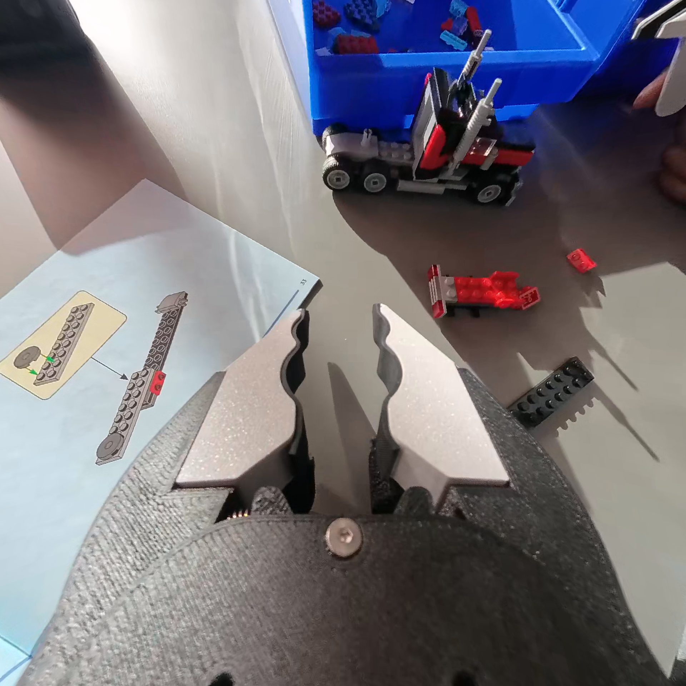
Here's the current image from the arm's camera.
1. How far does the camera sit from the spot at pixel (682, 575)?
Roughly 14.7 cm.
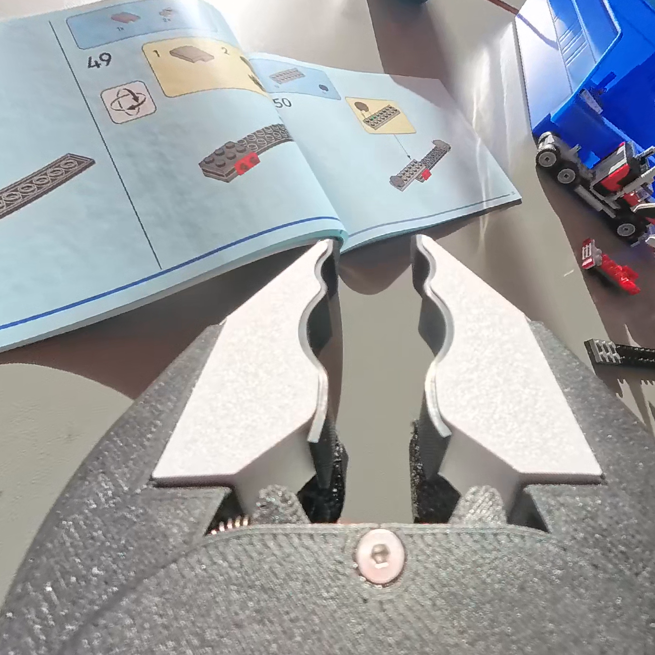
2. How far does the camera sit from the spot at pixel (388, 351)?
Roughly 18.7 cm.
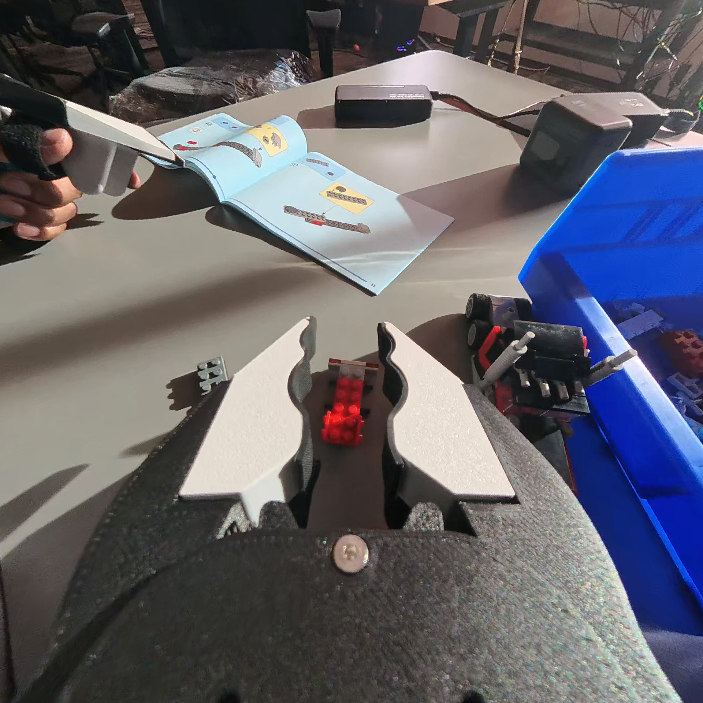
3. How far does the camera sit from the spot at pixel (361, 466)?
Roughly 16.5 cm.
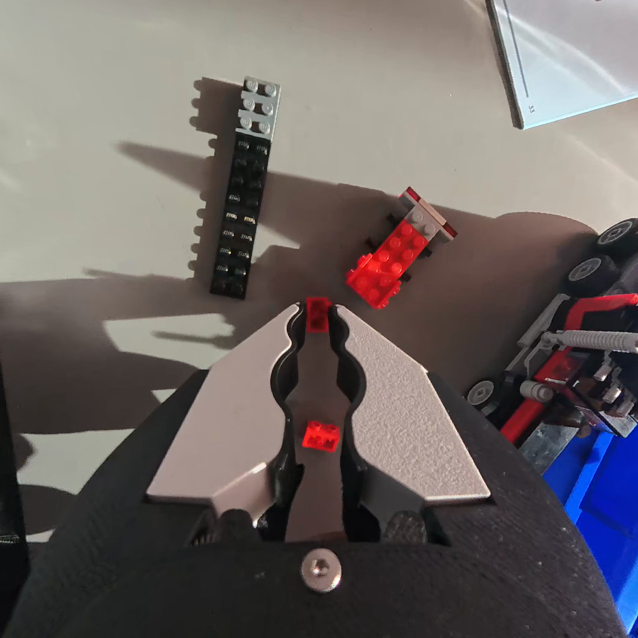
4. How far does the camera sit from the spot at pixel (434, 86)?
Roughly 17.1 cm.
